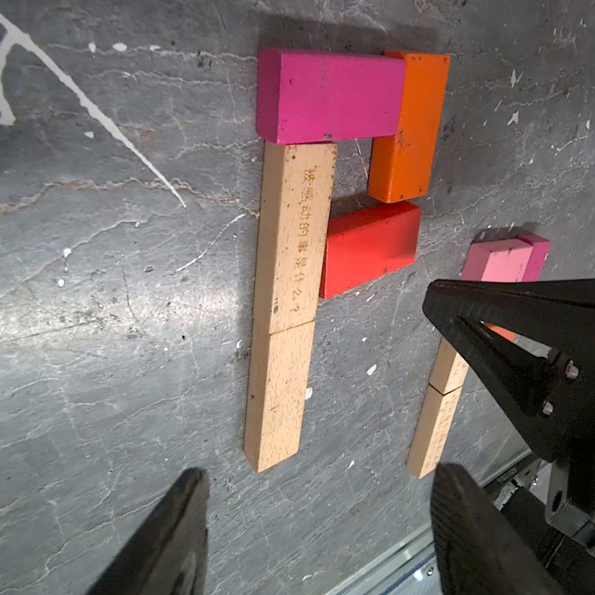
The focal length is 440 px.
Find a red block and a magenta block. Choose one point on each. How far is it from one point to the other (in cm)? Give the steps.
Red block: at (370, 244), depth ≈ 20.3 cm
Magenta block: at (326, 95), depth ≈ 15.8 cm
Gap in the image plane ≈ 5.3 cm
Depth gap = 20.3 − 15.8 = 4.5 cm
Straight-line distance = √(gap in the image plane² + depth gap²) = √(5.3² + 4.5²) = 7.0 cm
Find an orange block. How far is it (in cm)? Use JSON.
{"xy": [400, 153], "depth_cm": 19.4}
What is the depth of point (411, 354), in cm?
29.6
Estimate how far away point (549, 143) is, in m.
0.310
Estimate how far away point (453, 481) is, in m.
0.085
